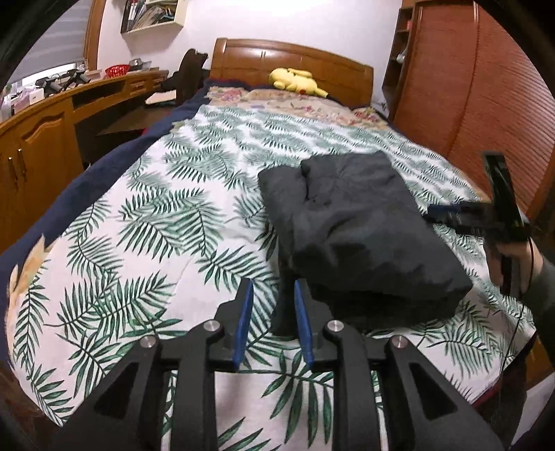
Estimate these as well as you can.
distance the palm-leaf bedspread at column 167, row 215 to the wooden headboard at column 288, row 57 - 1.834 m
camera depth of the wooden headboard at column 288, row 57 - 1.378 m
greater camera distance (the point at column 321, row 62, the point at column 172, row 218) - The point at column 321, row 62
